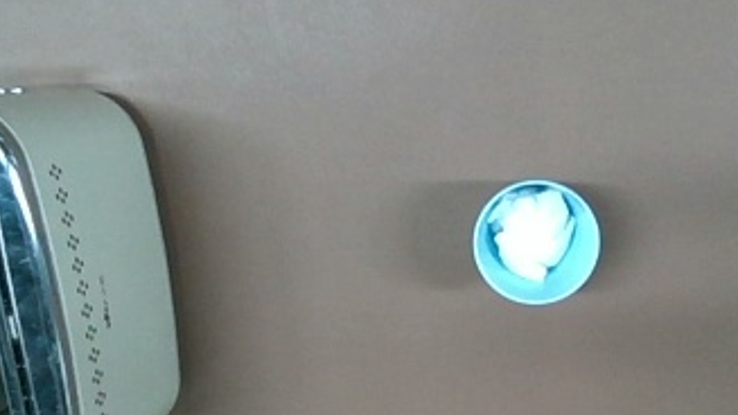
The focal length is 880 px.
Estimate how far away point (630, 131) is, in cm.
60.0
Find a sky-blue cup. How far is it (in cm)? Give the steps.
Pixel: (569, 274)
Edges: (475, 242), (599, 242)
Size in the image = 599 - 475 = 124 px
Actual size: about 8.1 cm
Depth = focal length * actual size / size in the image = 880 * 8.1 / 124 = 57.5 cm
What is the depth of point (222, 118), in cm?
61.1
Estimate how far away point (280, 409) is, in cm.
65.3
